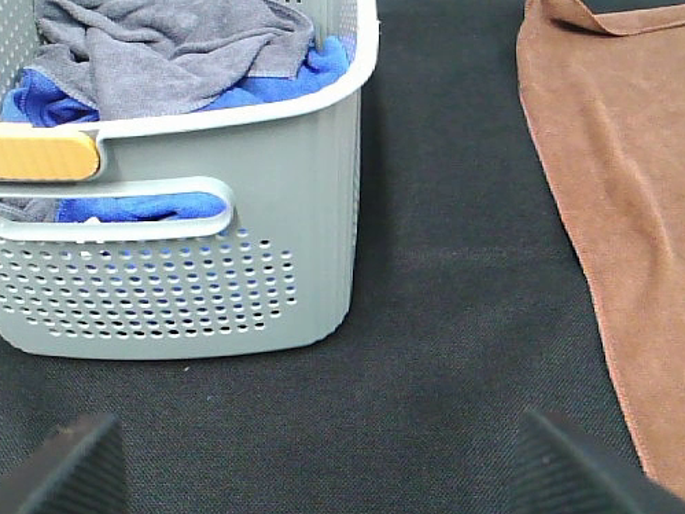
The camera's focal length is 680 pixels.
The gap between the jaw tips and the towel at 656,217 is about 44.1 cm.
